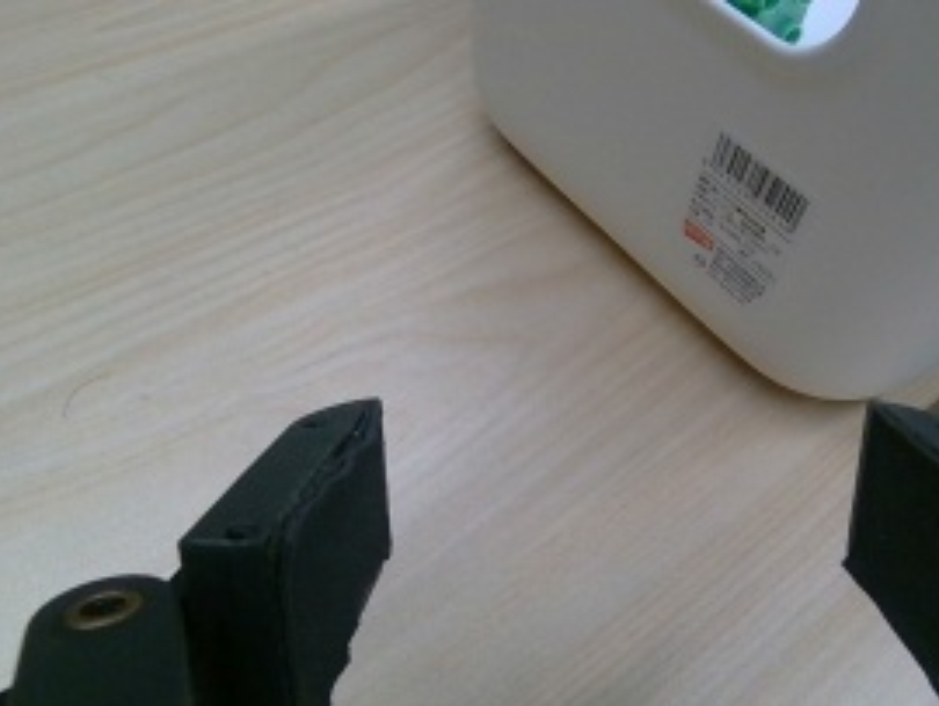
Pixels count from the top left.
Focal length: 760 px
Does the label at (x=745, y=206) fall inside the right half of the frame? Answer: yes
Pushing the label at (x=745, y=206) from its right side in the image, would it travel toward the middle or the edge of the photo? Answer: the middle
